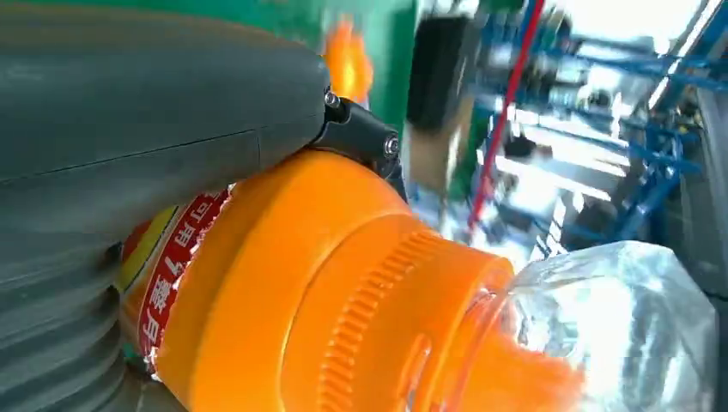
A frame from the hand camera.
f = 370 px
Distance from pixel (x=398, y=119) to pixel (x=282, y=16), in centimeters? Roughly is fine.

46 cm.

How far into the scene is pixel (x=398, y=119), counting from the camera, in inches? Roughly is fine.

34 in.

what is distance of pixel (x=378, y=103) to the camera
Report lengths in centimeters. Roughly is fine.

75 cm.

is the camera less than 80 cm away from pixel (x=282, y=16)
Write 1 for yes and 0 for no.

1

